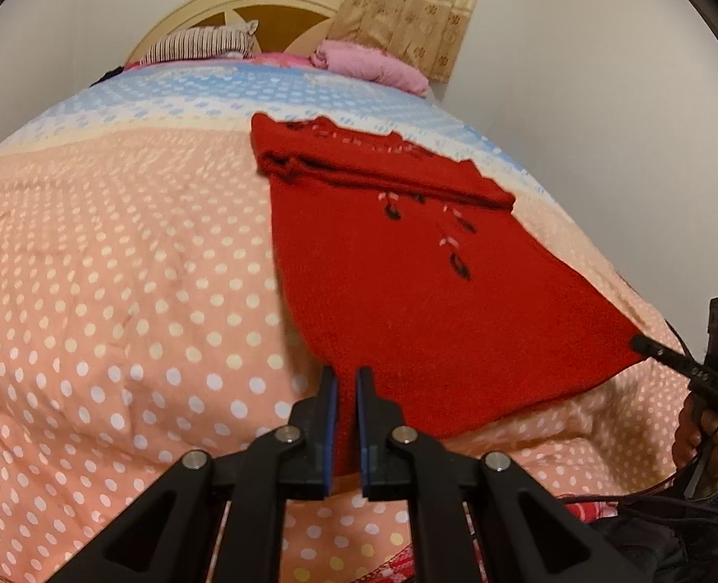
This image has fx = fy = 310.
At which pixel can you see the pink pillow, and how far away, in centimeters?
(374, 64), 112 cm
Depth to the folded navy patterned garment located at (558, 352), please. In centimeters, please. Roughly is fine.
I can't find the folded navy patterned garment in this picture.
Locate a peach polka-dot bedspread and estimate the distance from the camera (centimeters).
(107, 283), 16 cm
Where along the depth axis is the red knitted sweater located at (404, 277), counting from the camera? In centimeters, please. Roughly is fine.
Around 23 cm.
Which object, point (136, 148) or point (263, 349), has more distance to the camera?
Probably point (136, 148).
